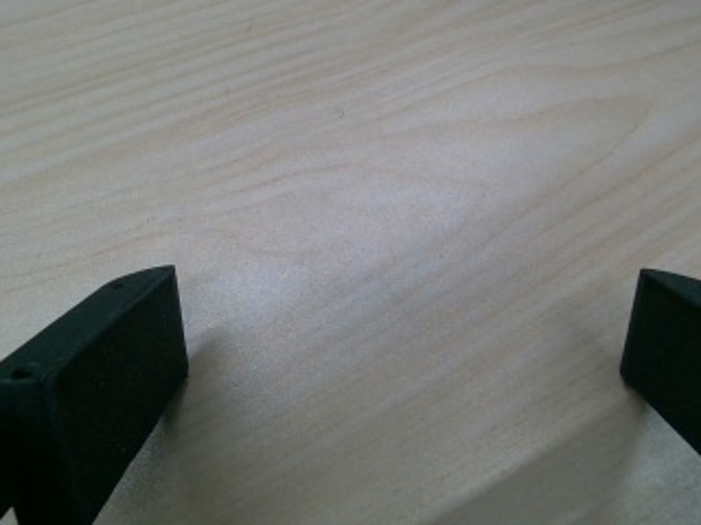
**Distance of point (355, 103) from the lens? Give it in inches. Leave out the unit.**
7.2

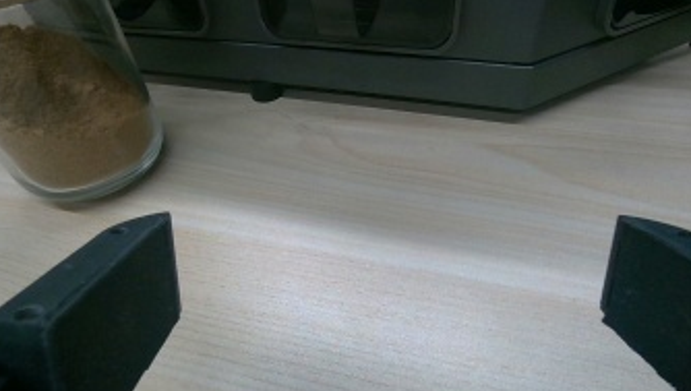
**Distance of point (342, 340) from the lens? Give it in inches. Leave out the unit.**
5.7

